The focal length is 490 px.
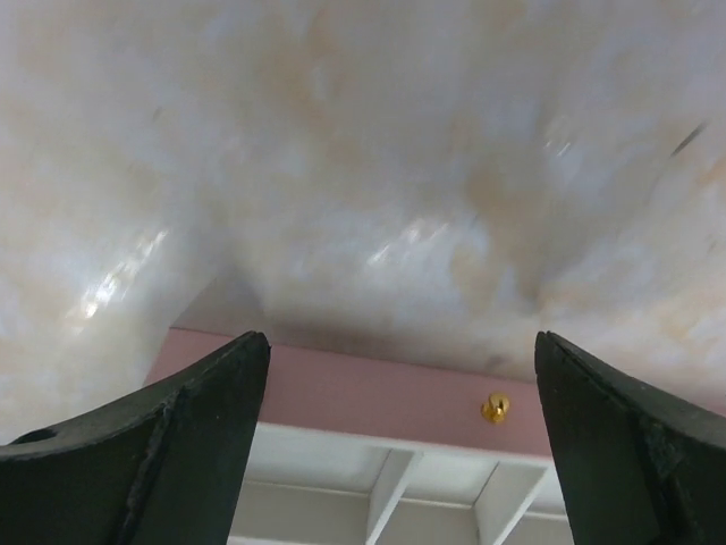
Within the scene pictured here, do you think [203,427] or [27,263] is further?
[27,263]

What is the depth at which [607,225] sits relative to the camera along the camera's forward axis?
0.13m

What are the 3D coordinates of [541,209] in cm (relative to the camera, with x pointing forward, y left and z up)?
(13.0, -4.9, 1.7)

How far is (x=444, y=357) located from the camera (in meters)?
0.17

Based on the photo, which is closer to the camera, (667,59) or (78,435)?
(78,435)

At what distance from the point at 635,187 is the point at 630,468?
2.94 inches

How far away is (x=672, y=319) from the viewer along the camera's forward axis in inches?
5.97

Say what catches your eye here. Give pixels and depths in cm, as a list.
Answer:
- small gold stud [495, 407]: 16.6 cm

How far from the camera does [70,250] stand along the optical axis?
148 mm

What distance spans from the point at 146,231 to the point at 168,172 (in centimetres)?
2.2

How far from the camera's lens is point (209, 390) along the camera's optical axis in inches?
4.17

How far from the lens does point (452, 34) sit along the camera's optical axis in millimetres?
104

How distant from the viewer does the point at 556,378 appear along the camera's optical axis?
12.1 centimetres

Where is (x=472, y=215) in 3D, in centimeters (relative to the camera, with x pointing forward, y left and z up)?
(13.2, -3.0, 1.6)

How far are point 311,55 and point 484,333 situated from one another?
0.327 ft

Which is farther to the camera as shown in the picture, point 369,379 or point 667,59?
point 369,379

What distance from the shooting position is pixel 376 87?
0.11 m
